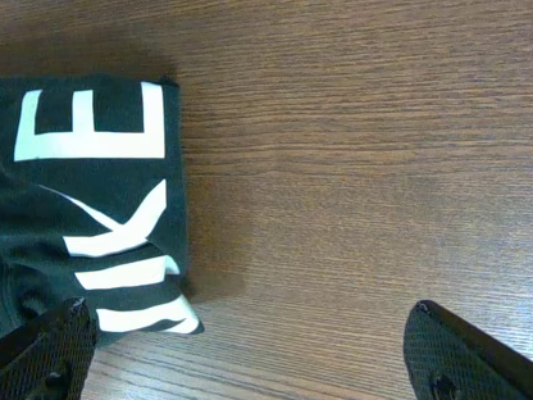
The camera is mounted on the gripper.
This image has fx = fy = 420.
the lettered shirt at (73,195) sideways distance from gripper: left 94 millimetres
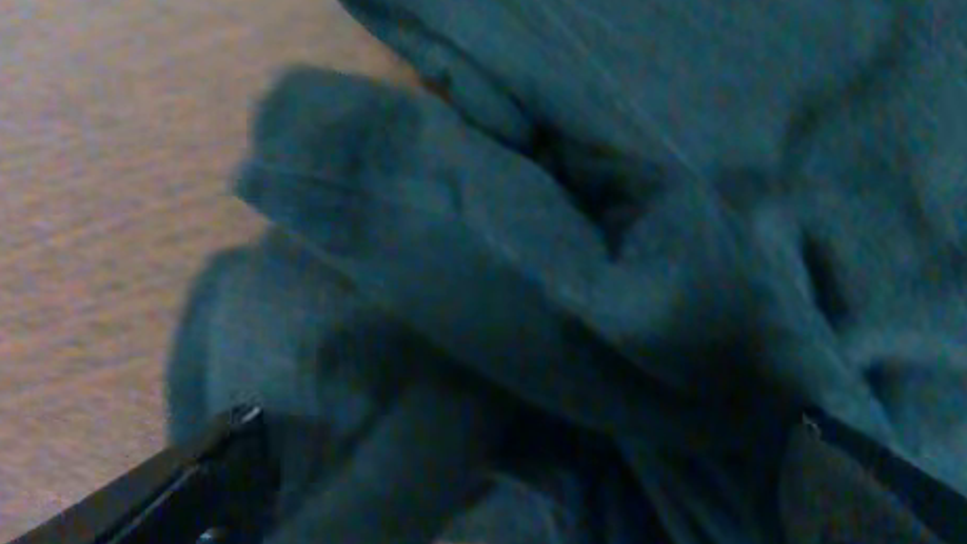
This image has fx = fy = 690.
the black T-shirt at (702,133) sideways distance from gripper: right 32 millimetres
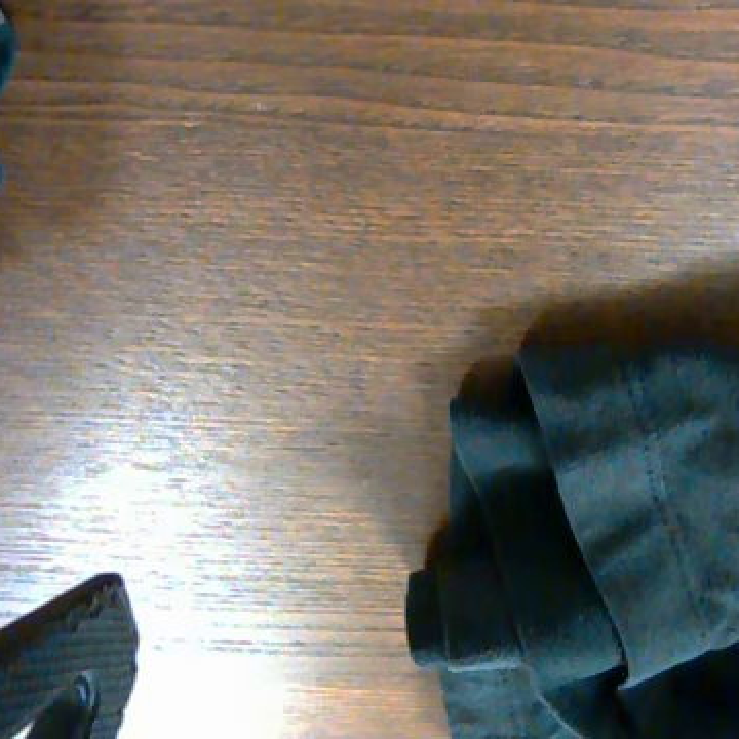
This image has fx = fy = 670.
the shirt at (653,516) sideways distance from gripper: right 48 millimetres
